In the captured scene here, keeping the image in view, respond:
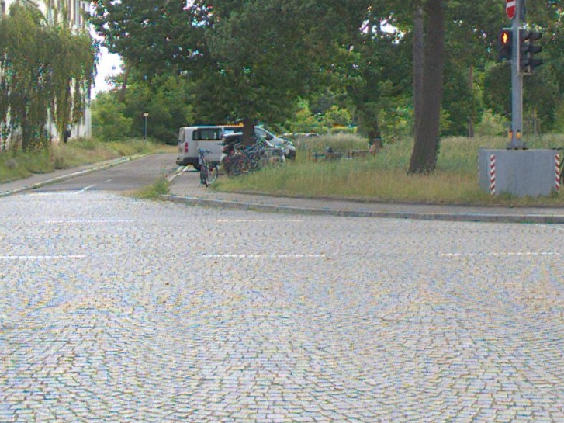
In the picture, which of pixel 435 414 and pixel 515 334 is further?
pixel 515 334

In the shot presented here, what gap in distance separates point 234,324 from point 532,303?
119 inches

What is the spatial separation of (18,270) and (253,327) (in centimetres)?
520

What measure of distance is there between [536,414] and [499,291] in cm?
543

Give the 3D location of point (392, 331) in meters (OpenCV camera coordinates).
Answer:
(0.87, 0.89, 9.85)

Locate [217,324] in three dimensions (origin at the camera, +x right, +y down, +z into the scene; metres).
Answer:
(-0.52, 0.86, 10.16)

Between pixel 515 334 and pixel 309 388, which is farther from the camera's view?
pixel 515 334

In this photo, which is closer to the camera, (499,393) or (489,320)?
(499,393)

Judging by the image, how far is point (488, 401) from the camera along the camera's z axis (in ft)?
23.8

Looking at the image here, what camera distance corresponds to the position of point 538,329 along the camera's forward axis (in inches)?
391

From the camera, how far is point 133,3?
4599 cm

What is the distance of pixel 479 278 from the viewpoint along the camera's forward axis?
13368mm

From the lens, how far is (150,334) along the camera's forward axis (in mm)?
9578

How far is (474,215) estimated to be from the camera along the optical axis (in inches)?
930

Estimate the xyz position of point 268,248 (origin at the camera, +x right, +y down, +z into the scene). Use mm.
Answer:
(-183, 473, 16730)

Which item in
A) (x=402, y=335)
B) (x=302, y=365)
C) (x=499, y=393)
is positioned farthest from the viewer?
(x=402, y=335)

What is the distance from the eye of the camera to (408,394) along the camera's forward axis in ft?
24.5

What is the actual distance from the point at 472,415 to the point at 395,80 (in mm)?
62340

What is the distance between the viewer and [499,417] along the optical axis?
691 centimetres

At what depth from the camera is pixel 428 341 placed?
9.36 m

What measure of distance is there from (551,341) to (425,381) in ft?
6.05

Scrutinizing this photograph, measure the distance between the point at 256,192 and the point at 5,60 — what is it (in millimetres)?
29887

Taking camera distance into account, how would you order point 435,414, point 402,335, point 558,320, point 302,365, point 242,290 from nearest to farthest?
point 435,414
point 302,365
point 402,335
point 558,320
point 242,290
